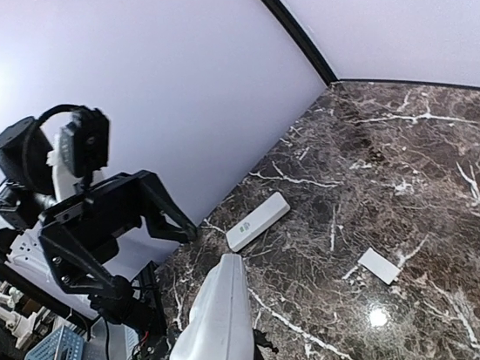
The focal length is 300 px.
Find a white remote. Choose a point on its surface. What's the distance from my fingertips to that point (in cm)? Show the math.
Where the fingertips would meet: pixel (206, 348), depth ≈ 9.4 cm
White remote: pixel (276, 207), depth ≈ 54.3 cm
Forward = object depth - fingertip depth = 54.3 - 9.4 = 44.9 cm
Right of the fingertips ≈ 13.2 cm
Down from the fingertips ≈ -3.3 cm
Total distance = sqrt(forward^2 + right^2 + down^2) = sqrt(44.9^2 + 13.2^2 + (-3.3)^2) = 46.9 cm
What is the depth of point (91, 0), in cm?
55.0
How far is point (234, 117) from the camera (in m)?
0.727
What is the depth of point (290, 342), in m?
0.353
